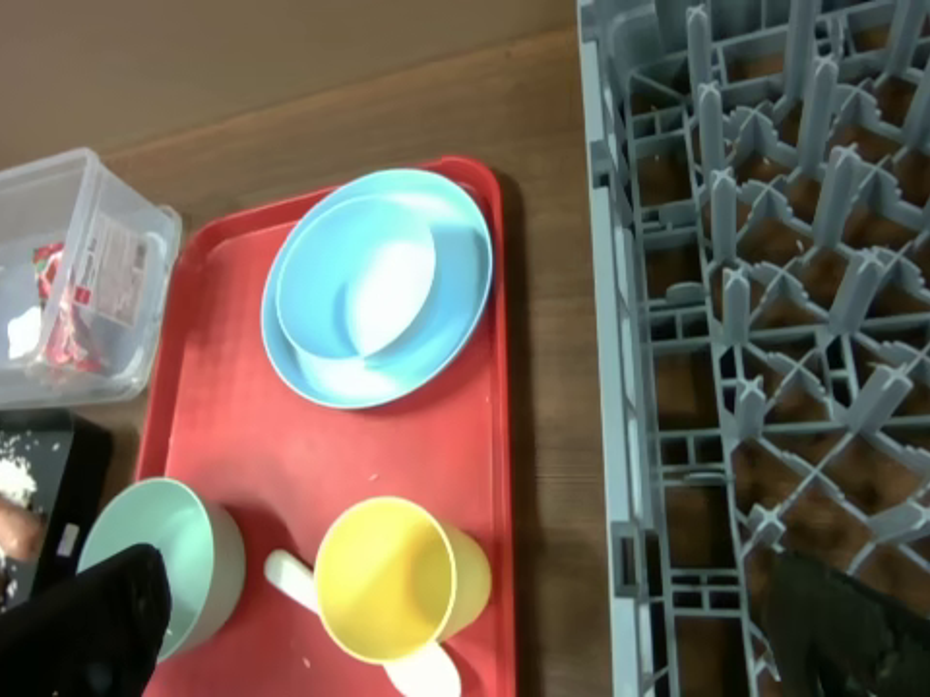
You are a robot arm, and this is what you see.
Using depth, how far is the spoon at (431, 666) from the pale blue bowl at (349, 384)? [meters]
0.188 m
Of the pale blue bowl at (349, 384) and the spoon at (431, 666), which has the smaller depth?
The spoon
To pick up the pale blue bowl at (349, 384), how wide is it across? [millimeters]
185 mm
